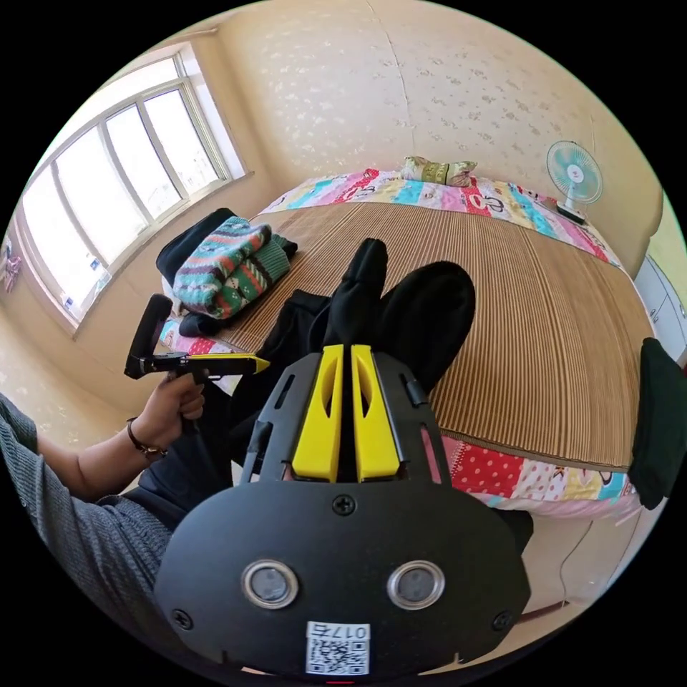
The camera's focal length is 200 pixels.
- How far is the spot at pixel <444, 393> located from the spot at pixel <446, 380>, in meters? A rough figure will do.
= 0.02
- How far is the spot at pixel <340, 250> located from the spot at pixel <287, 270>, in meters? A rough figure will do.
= 0.18
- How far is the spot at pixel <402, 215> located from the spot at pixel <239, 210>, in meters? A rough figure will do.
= 1.52
